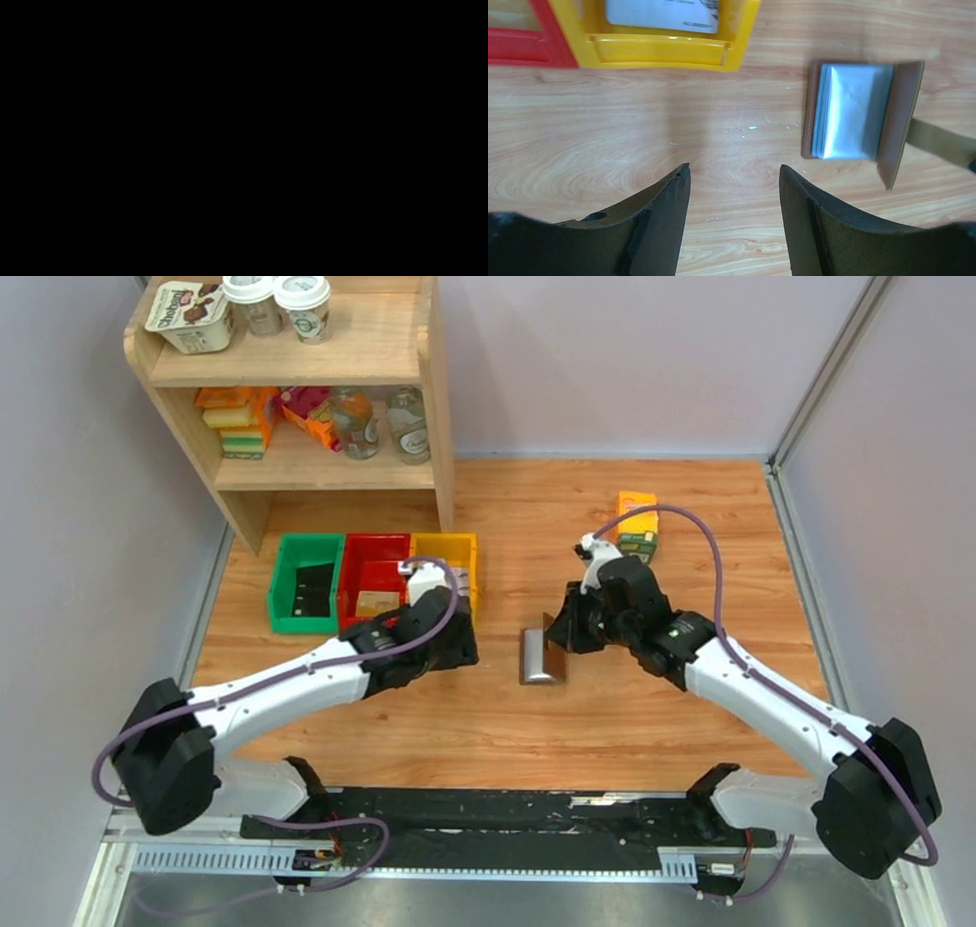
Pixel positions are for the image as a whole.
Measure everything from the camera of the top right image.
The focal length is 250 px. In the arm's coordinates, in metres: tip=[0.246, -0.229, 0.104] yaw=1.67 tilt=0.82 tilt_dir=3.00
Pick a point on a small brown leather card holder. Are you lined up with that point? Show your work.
Small brown leather card holder: pixel (856, 112)
Spot straight below the gripper: (708, 147)
Gap right in the picture ≈ 0.149 m
Gap up in the picture ≈ 0.037 m
Picture right, in the arm's axes = (cos(yaw), sin(yaw)) = (cos(1.67), sin(1.67)) = (-0.099, 0.995)
Picture up, in the arm's axes = (-sin(yaw), cos(yaw)) = (-0.995, -0.099)
Move = gap right × picture right + gap up × picture up = 0.149 × (-0.099, 0.995) + 0.037 × (-0.995, -0.099) = (-0.052, 0.145) m
Target = tip + move = (0.246, -0.229) + (-0.052, 0.145) = (0.194, -0.084) m
Distance to move = √((-0.052)² + 0.145²) = 0.154 m
Lined up (within 0.02 m)? 0.154 ≥ 0.02, so no
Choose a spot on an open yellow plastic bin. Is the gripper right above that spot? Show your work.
Open yellow plastic bin: pixel (661, 48)
Spot straight below the gripper: (708, 147)
Gap right in the picture ≈ -0.042 m
Gap up in the picture ≈ 0.080 m
Picture right, in the arm's axes = (cos(yaw), sin(yaw)) = (cos(1.67), sin(1.67)) = (-0.099, 0.995)
Picture up, in the arm's axes = (-sin(yaw), cos(yaw)) = (-0.995, -0.099)
Move = gap right × picture right + gap up × picture up = -0.042 × (-0.099, 0.995) + 0.080 × (-0.995, -0.099) = (-0.075, -0.050) m
Target = tip + move = (0.246, -0.229) + (-0.075, -0.050) = (0.171, -0.279) m
Distance to move = √((-0.075)² + (-0.050)²) = 0.090 m
Lined up (within 0.02 m)? 0.090 ≥ 0.02, so no
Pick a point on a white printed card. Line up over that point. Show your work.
White printed card: pixel (661, 13)
Spot straight below the gripper: (708, 147)
Gap right in the picture ≈ -0.042 m
Gap up in the picture ≈ 0.111 m
Picture right, in the arm's axes = (cos(yaw), sin(yaw)) = (cos(1.67), sin(1.67)) = (-0.099, 0.995)
Picture up, in the arm's axes = (-sin(yaw), cos(yaw)) = (-0.995, -0.099)
Move = gap right × picture right + gap up × picture up = -0.042 × (-0.099, 0.995) + 0.111 × (-0.995, -0.099) = (-0.106, -0.053) m
Target = tip + move = (0.246, -0.229) + (-0.106, -0.053) = (0.140, -0.282) m
Distance to move = √((-0.106)² + (-0.053)²) = 0.119 m
Lined up already (within 0.02 m)? 0.119 ≥ 0.02, so no
